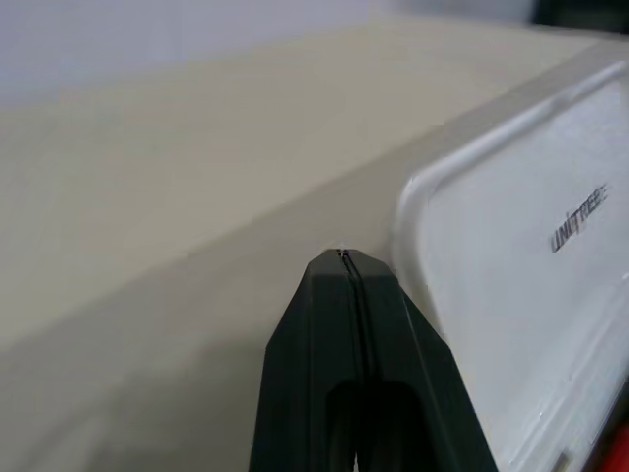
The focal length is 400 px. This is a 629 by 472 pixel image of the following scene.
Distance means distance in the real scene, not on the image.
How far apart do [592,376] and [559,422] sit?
0.089 ft

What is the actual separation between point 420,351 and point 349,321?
0.012 meters

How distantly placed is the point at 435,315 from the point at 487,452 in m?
0.049

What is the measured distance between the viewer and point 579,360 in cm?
13.9

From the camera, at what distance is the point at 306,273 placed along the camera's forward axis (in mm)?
81

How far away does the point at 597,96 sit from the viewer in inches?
7.14

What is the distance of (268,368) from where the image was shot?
2.54 inches

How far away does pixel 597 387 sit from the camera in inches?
5.22

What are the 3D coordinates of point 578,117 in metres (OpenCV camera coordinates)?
(0.115, -0.052, 0.170)

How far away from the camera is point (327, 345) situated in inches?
2.46

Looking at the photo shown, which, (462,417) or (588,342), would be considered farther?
(588,342)

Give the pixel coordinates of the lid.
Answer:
(525, 297)

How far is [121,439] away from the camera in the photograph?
0.121 metres

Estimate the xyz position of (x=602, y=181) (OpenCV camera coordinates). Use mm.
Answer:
(125, -24, 169)

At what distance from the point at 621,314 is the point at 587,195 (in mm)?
50

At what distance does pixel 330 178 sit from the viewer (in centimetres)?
25.9
